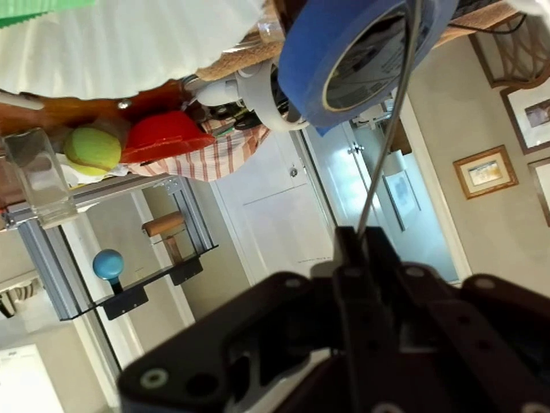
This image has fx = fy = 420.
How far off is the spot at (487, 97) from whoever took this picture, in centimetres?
It's about 249 cm away.
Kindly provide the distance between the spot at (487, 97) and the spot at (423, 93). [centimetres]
About 38 cm, straight-line.
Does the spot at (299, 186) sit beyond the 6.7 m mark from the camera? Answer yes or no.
No
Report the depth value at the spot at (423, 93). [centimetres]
269 cm.
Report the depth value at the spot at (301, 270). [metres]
I'd say 3.47 m.
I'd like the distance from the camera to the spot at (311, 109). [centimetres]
Estimated at 23 cm.
